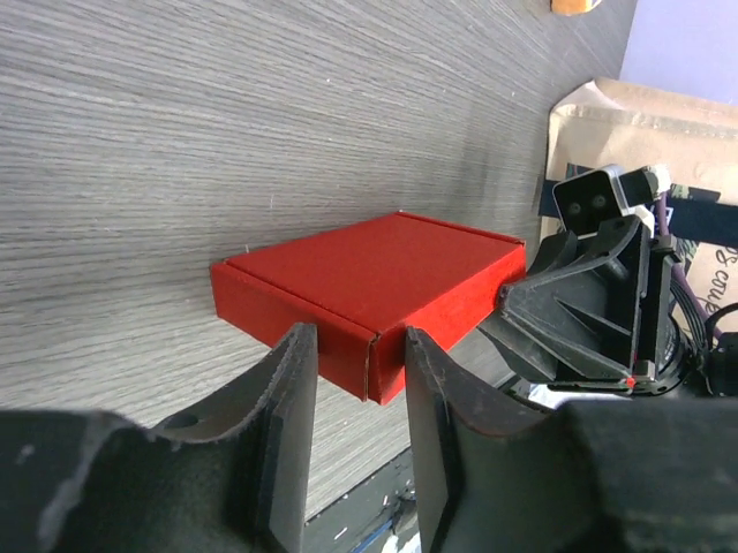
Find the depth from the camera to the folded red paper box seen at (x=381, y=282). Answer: Roughly 169 millimetres
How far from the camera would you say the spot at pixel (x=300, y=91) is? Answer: Roughly 194 millimetres
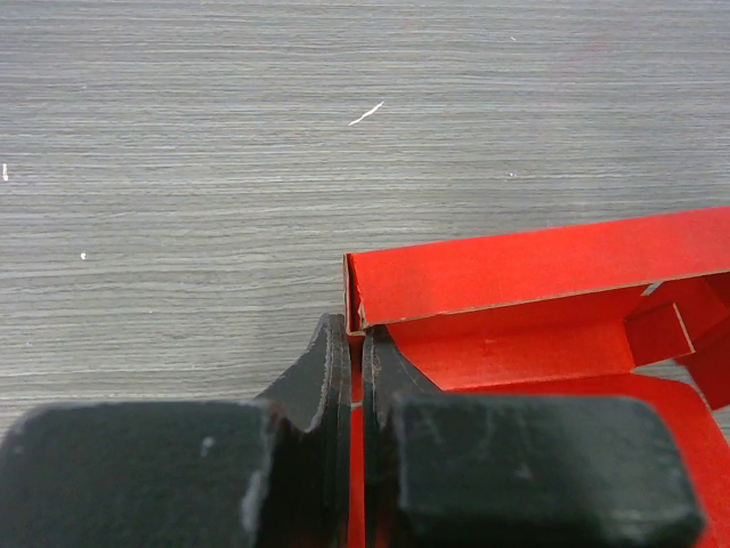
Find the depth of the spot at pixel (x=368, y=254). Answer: Roughly 122 millimetres
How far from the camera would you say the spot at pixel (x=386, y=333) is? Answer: Roughly 124 millimetres
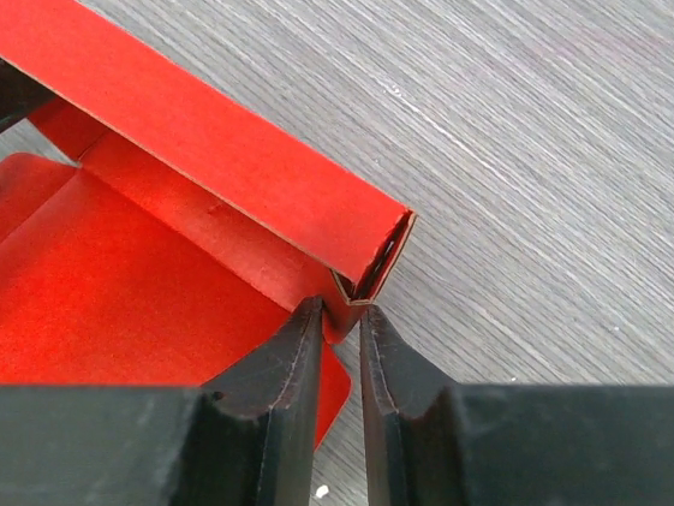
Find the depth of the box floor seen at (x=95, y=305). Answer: Roughly 161 millimetres
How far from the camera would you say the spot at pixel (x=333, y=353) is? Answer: Roughly 176 millimetres
